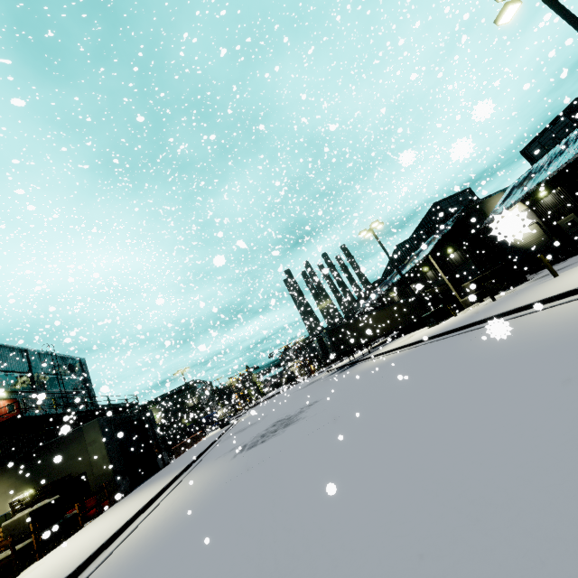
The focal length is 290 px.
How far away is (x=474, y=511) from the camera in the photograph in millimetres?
2658

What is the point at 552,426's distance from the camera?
3275 millimetres

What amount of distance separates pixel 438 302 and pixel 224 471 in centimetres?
2972

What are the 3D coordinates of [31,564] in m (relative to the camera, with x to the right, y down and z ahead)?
(-9.60, 10.27, 10.76)

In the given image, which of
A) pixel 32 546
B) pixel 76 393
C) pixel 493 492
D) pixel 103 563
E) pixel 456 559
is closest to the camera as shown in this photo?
pixel 456 559

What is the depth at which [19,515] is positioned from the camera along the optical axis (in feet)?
37.7

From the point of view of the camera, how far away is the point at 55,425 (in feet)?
85.1

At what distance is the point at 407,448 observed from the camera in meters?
4.64

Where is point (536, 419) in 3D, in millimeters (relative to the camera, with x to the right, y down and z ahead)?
(3058, 1610, 3564)

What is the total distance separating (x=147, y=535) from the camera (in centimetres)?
764

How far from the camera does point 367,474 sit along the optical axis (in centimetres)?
448

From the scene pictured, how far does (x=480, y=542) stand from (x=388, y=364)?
48.5ft

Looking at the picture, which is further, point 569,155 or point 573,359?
point 569,155

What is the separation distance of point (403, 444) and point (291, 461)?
3.61 metres

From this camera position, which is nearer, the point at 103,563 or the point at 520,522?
the point at 520,522

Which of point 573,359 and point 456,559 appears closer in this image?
point 456,559

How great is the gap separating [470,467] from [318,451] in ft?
14.5

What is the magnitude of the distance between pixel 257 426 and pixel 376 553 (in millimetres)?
18976

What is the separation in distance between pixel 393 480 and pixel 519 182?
31.4 m

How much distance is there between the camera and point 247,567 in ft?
12.1

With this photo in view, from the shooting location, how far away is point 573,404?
3477 millimetres

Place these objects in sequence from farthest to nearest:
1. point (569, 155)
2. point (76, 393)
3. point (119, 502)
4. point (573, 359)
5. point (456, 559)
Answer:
point (76, 393)
point (569, 155)
point (119, 502)
point (573, 359)
point (456, 559)

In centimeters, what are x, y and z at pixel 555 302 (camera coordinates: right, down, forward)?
(854, 42, 925)
